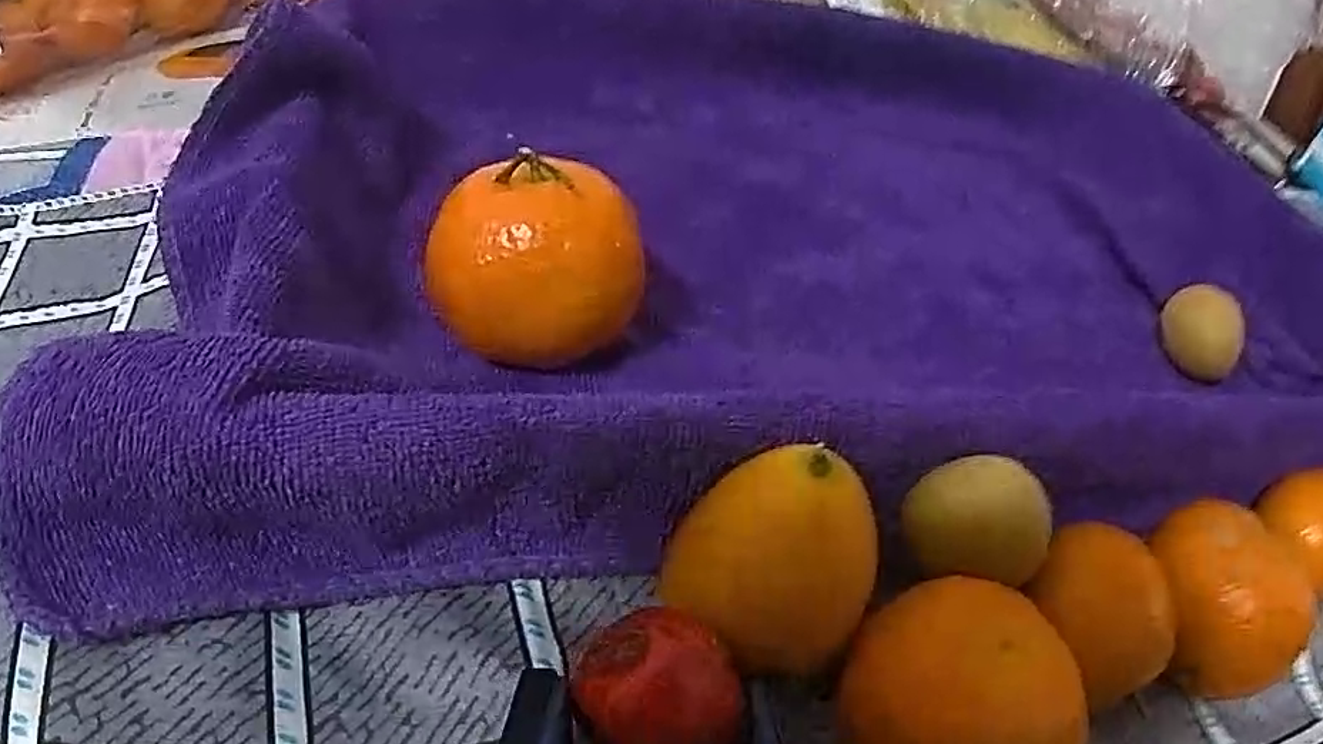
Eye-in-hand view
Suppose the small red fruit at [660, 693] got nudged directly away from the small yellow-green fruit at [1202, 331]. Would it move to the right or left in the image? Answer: Left.
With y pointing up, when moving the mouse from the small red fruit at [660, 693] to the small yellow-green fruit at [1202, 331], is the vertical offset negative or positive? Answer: Positive.
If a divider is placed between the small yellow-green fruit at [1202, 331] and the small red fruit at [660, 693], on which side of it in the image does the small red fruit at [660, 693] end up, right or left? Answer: Left.
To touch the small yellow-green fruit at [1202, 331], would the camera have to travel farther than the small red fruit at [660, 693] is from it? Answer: Yes.
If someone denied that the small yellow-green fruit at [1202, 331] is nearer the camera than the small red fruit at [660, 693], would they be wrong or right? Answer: Right.
